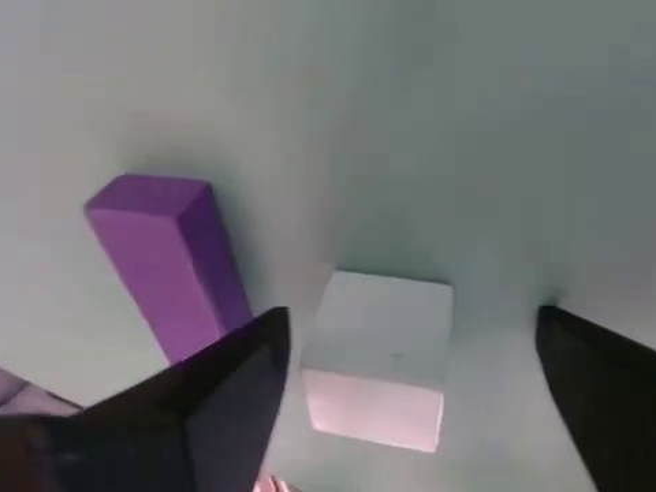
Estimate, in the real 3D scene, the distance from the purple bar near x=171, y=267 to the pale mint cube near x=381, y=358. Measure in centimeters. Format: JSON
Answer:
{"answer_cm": 5.3}
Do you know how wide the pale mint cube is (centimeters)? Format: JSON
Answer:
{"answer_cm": 2.9}
